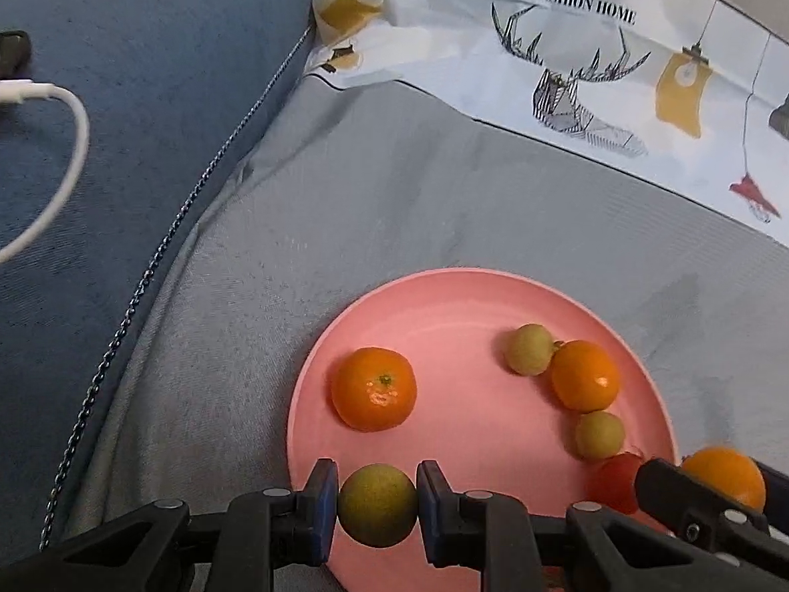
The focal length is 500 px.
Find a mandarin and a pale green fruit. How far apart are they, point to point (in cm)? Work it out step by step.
Mandarin: at (373, 389), depth ≈ 22.1 cm
Pale green fruit: at (529, 348), depth ≈ 25.6 cm
Difference across the image ≈ 8.4 cm
Depth difference = 25.6 - 22.1 = 3.5 cm
Distance = √(difference across the image² + depth difference²) = √(8.4² + 3.5²) = 9.1 cm
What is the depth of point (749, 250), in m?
0.371
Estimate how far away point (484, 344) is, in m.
0.269
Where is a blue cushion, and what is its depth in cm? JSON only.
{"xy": [127, 105], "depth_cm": 18.2}
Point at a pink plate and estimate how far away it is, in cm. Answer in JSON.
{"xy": [479, 299], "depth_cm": 27.4}
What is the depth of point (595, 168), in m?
0.390
